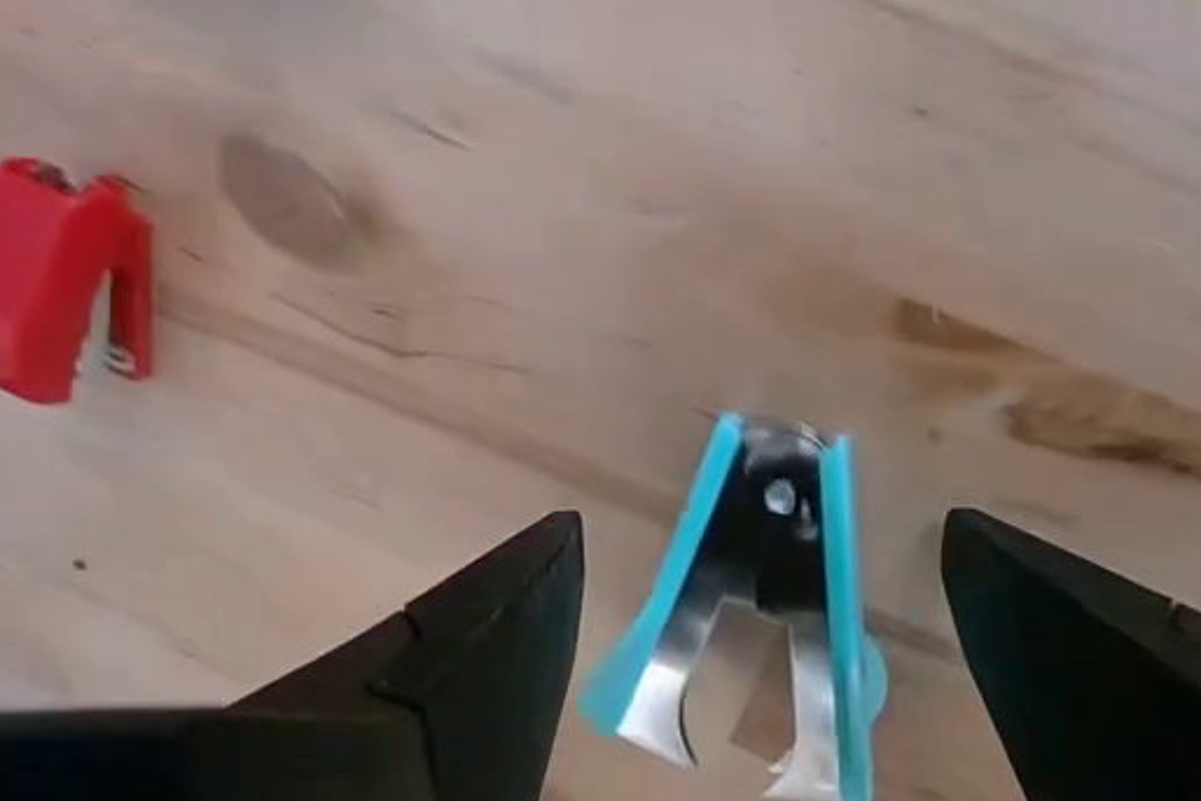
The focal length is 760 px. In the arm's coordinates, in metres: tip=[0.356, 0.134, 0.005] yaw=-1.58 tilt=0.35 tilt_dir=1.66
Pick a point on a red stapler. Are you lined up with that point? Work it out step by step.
Red stapler: pixel (43, 274)
Spot straight below the gripper: (792, 507)
Offset right in the picture ≈ -0.122 m
Offset up in the picture ≈ 0.032 m
Picture right, in the arm's axes = (cos(yaw), sin(yaw)) = (cos(-1.58), sin(-1.58)) = (-0.009, -1.000)
Picture up, in the arm's axes = (-sin(yaw), cos(yaw)) = (1.000, -0.009)
Move = offset right · picture right + offset up · picture up = -0.122 · (-0.009, -1.000) + 0.032 · (1.000, -0.009) = (0.033, 0.122) m
Target = tip + move = (0.356, 0.134) + (0.033, 0.122) = (0.389, 0.256) m
Distance to move = √(0.033² + 0.122²) = 0.126 m
Lined up (within 0.02 m)? 0.126 ≥ 0.02, so no
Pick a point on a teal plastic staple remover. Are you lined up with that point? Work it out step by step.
Teal plastic staple remover: pixel (765, 540)
Spot straight below the gripper: (792, 507)
Offset right in the picture ≈ -0.004 m
Offset up in the picture ≈ -0.006 m
Picture right, in the arm's axes = (cos(yaw), sin(yaw)) = (cos(-1.58), sin(-1.58)) = (-0.009, -1.000)
Picture up, in the arm's axes = (-sin(yaw), cos(yaw)) = (1.000, -0.009)
Move = offset right · picture right + offset up · picture up = -0.004 · (-0.009, -1.000) + (-0.006) · (1.000, -0.009) = (-0.006, 0.004) m
Target = tip + move = (0.356, 0.134) + (-0.006, 0.004) = (0.350, 0.138) m
Distance to move = √((-0.006)² + 0.004²) = 0.007 m
Lined up (within 0.02 m)? 0.007 < 0.02, so yes
